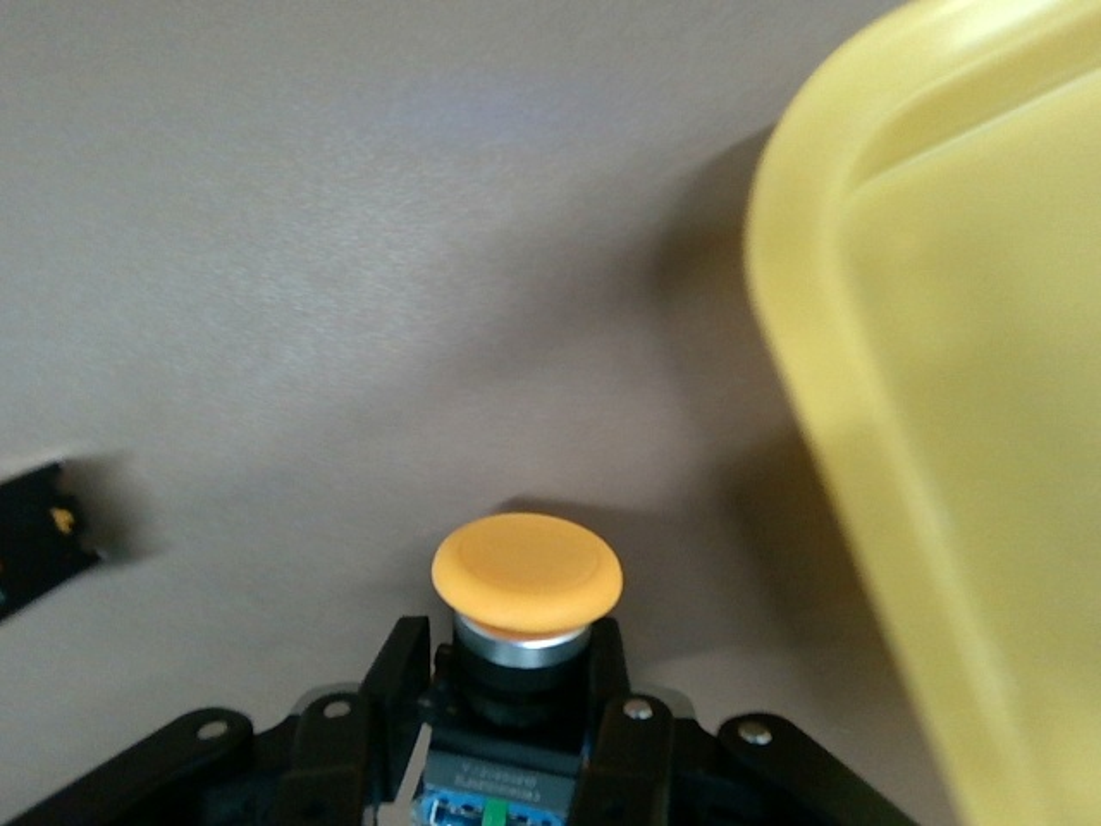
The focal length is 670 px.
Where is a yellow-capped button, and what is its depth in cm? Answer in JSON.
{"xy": [541, 575], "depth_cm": 13.1}
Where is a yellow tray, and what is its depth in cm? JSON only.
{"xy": [922, 248], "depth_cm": 14.0}
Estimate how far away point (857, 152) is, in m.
0.110
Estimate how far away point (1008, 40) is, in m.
0.107
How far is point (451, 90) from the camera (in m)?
0.142
